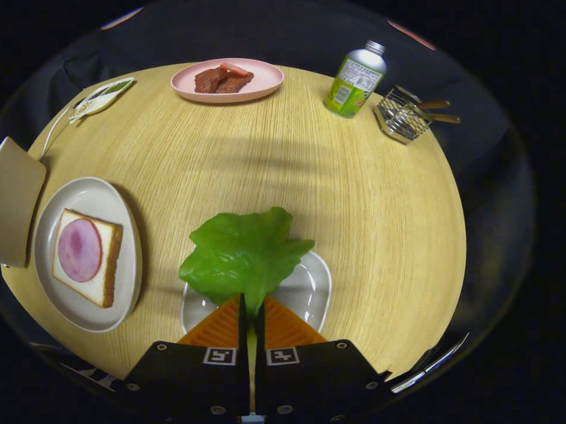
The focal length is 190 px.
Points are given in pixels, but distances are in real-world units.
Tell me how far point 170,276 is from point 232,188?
5.15 inches

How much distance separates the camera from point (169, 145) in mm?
215

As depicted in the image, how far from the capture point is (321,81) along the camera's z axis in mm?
365

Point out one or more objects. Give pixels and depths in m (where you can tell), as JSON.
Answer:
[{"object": "pink plate", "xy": [265, 79], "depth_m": 0.299}, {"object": "table", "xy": [283, 176], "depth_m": 0.231}, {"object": "toaster", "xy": [9, 203]}, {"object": "bread", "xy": [106, 265], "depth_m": 0.130}, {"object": "wire rack", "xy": [404, 115]}, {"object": "leafy greens", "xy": [243, 253], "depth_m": 0.147}]

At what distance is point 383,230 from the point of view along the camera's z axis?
23.8 cm

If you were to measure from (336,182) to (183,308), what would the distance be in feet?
0.809

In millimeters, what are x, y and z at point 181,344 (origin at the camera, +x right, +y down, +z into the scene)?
(-44, 71, 59)

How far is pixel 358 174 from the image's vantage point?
0.856 feet

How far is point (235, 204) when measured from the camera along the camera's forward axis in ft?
0.679

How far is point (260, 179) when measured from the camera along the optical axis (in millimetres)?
224

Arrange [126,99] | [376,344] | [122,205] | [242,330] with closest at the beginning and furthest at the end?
[242,330], [122,205], [376,344], [126,99]

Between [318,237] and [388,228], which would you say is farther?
[388,228]

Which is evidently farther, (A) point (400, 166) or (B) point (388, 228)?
(A) point (400, 166)

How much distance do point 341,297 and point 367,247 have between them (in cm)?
7.6

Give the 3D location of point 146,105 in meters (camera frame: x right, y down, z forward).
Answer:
(-0.237, -0.233, 0.236)

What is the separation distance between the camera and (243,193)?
21.3 cm

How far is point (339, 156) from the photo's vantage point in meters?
0.265

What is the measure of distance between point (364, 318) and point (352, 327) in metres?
0.020
